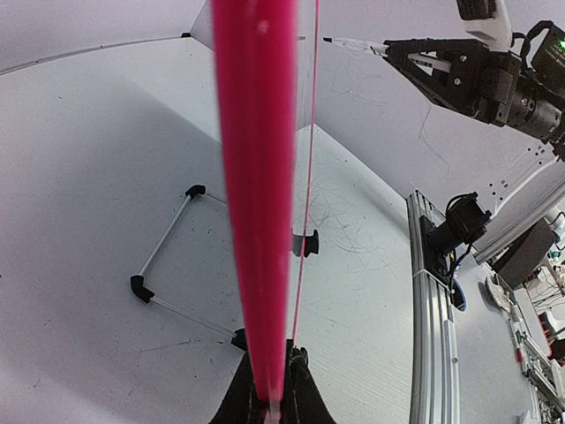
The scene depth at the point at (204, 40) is 71cm.
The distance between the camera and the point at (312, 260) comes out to 38cm.
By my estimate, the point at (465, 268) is 65cm from the camera.
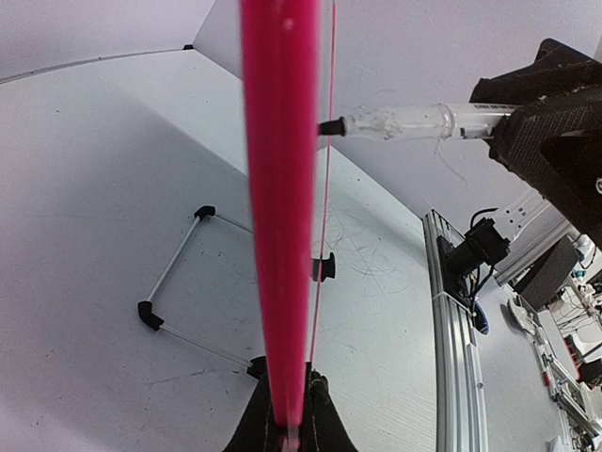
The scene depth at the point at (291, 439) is 7cm.
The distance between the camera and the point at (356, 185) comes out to 65cm.
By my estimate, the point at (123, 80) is 43cm from the camera.
